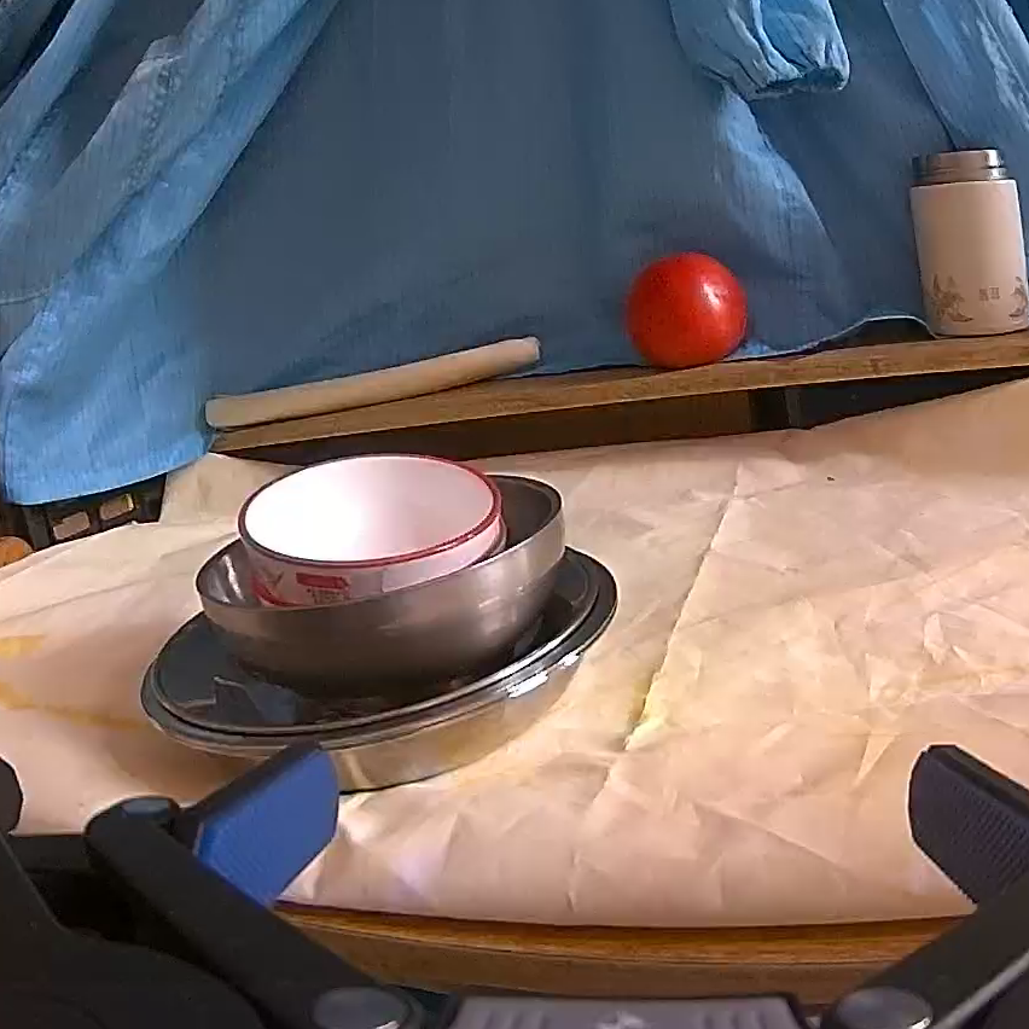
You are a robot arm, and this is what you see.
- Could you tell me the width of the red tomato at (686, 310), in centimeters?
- Close to 7.3 cm.
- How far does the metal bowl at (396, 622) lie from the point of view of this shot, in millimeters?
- Approximately 244 mm.
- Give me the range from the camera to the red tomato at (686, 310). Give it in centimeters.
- Estimated at 49.5 cm.
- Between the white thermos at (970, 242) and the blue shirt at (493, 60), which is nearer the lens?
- The white thermos is the nearer one.
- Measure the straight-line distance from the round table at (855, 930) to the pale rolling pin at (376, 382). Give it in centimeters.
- Best guess: 48.7 cm.
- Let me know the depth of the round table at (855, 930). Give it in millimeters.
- Around 167 mm.
